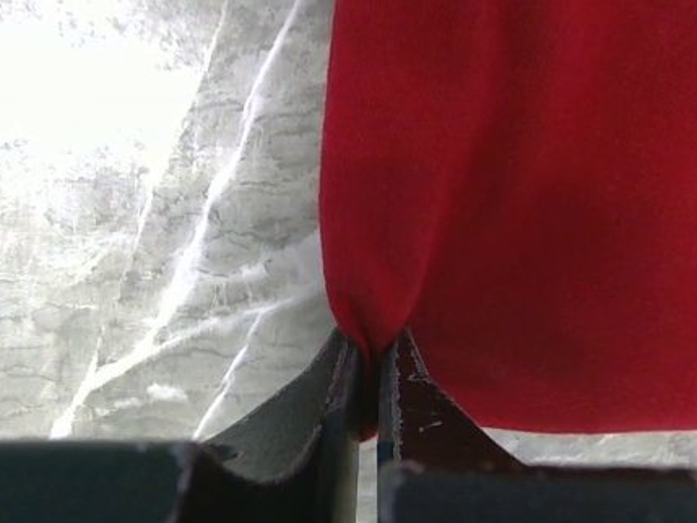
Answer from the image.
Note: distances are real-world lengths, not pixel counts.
[request] distance point 397,151 and point 402,242
[reply] ~0.8 in.
[request] camera to point 124,56 distance pls
[reply] ~4.6 in.
[request] Distance of point 424,117 from the lens?
[reply] ~4.8 in.
[request] What's the camera's distance to point 169,312?
[reply] ~5.7 in.
[request] Between point 143,65 and point 424,117, what's the distance?
[reply] ~2.0 in.
[request] Estimate how far point 124,56 lies from point 148,239 in the physical scene.
[reply] ~1.5 in.
[request] What's the depth of point 402,242 in this frame?
[reply] ~5.3 in.
